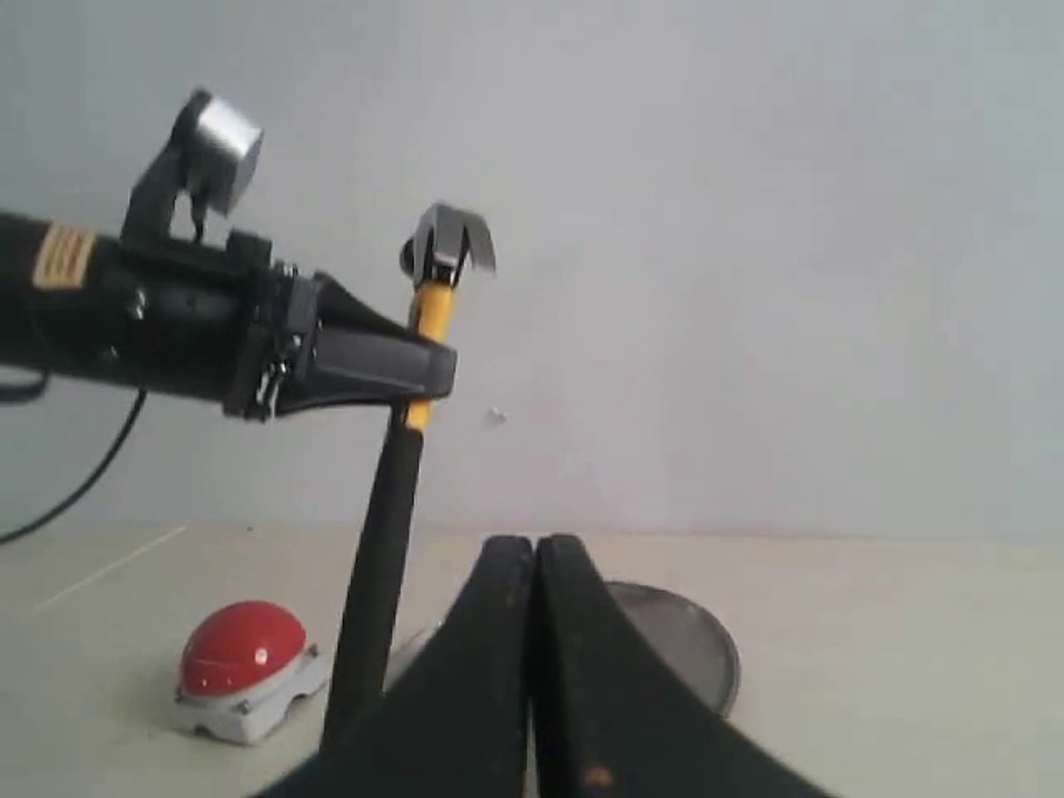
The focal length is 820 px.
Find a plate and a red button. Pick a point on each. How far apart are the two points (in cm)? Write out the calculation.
Plate: at (690, 640), depth ≈ 56.9 cm
Red button: at (243, 645), depth ≈ 58.9 cm
Offset in the image plane ≈ 31.5 cm
Depth offset = 58.9 - 56.9 = 2.0 cm
Distance = √(offset in the image plane² + depth offset²) = √(31.5² + 2.0²) = 31.6 cm
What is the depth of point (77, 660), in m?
0.759
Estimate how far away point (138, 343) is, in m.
0.322
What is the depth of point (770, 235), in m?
0.641
